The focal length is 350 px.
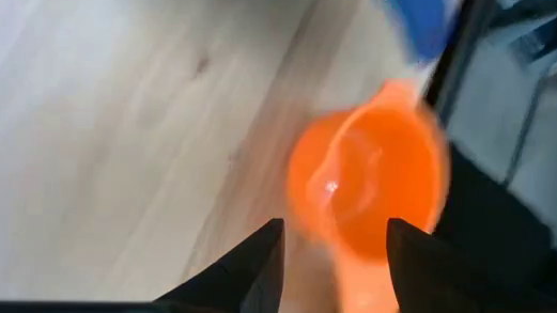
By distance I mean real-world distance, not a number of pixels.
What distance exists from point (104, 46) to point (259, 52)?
0.195 feet

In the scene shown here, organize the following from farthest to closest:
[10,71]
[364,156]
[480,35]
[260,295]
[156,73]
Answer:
[480,35], [364,156], [156,73], [10,71], [260,295]

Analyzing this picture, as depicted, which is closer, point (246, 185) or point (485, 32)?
point (246, 185)

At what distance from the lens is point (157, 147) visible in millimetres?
134

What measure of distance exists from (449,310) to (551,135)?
2.572 metres

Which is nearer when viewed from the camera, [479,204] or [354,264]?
[354,264]

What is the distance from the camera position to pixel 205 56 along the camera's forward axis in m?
0.141

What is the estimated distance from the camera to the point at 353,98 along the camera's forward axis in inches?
7.11

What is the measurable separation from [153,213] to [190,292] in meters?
0.079

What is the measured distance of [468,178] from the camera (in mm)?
480

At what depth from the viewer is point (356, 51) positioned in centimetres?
18.0

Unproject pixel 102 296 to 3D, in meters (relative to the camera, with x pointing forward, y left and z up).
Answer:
(0.126, 0.063, -0.051)

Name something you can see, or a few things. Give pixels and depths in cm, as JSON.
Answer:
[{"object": "orange measuring cup", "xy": [369, 184], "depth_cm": 17.8}]

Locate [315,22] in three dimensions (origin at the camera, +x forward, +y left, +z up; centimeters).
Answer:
(16.6, -1.8, 6.3)

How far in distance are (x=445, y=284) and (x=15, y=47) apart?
13.6 cm

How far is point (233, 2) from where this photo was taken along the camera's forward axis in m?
0.146

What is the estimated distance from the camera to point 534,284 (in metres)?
0.469

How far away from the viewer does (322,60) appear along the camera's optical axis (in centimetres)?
16.9
